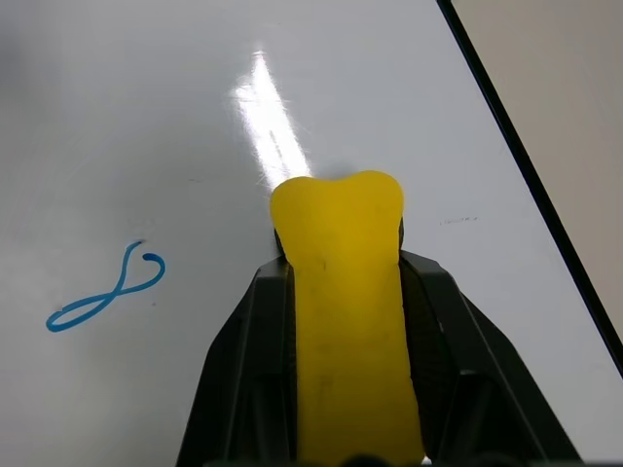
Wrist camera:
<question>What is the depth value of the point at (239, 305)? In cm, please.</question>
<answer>Approx. 7.5 cm.</answer>
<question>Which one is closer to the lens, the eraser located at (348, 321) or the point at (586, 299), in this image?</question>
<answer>The eraser located at (348, 321).</answer>
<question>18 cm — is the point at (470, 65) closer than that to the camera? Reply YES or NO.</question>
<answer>YES.</answer>
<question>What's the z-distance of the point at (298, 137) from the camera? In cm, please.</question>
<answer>Approx. 12.8 cm.</answer>
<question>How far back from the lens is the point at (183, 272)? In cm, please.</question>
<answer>Approx. 11.7 cm.</answer>
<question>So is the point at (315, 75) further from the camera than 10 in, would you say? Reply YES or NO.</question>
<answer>NO.</answer>
